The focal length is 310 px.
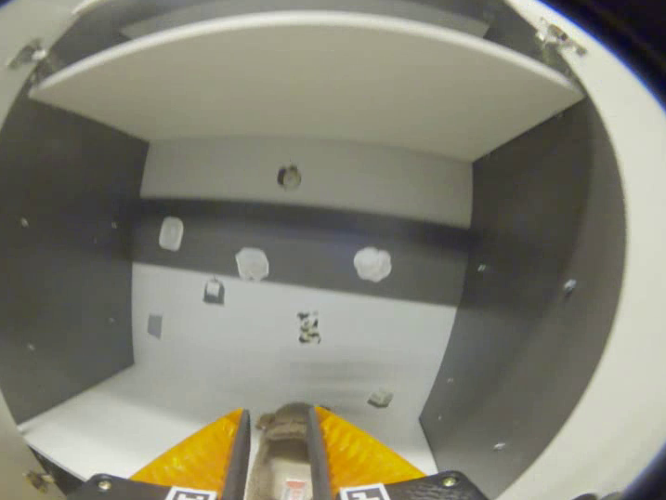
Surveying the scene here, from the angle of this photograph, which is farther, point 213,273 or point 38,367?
point 213,273

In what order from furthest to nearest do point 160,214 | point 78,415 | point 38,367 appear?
1. point 160,214
2. point 78,415
3. point 38,367

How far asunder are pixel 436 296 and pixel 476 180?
185mm

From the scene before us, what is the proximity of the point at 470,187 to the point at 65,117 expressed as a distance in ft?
1.697

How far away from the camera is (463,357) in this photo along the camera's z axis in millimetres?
324

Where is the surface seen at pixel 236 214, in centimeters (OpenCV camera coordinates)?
(-12.8, -5.7, 38.6)

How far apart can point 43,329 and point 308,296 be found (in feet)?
1.128

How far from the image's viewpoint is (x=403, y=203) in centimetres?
38.0

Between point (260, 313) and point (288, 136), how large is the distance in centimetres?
27.8

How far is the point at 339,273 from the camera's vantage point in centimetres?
38.3

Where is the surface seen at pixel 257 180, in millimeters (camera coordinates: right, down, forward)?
(-97, -108, 385)

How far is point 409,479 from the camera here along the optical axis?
7.2 cm

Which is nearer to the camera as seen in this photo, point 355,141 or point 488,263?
point 488,263

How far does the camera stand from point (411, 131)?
1.040ft

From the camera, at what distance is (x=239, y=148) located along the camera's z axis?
1.265ft

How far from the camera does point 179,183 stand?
1.272 ft

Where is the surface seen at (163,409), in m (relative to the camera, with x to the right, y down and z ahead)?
(-0.222, 0.243, 0.302)

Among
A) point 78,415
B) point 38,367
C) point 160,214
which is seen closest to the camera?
point 38,367

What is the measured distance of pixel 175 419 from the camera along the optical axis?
0.946 ft

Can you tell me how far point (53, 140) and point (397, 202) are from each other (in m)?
0.426

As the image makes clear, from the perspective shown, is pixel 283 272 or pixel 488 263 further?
pixel 283 272

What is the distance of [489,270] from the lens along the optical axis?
1.020ft

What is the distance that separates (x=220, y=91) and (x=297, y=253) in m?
0.240
